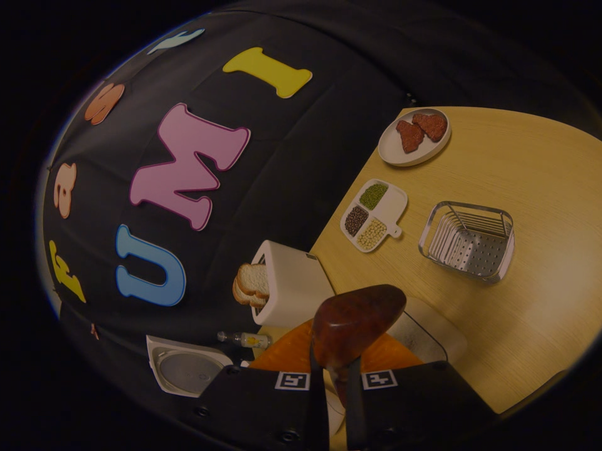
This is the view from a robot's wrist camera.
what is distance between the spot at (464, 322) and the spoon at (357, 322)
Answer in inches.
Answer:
about 9.6 inches
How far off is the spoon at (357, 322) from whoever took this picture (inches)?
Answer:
about 2.8 inches
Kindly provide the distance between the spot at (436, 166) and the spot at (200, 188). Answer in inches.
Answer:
about 24.6 inches
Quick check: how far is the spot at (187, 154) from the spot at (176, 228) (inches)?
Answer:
about 10.4 inches
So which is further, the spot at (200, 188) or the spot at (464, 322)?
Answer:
the spot at (200, 188)
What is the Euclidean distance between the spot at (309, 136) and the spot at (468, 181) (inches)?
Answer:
about 19.3 inches
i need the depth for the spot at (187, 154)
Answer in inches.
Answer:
about 20.1 inches
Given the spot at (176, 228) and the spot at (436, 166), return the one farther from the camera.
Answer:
the spot at (176, 228)
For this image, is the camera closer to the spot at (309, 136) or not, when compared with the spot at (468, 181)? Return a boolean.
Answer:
false
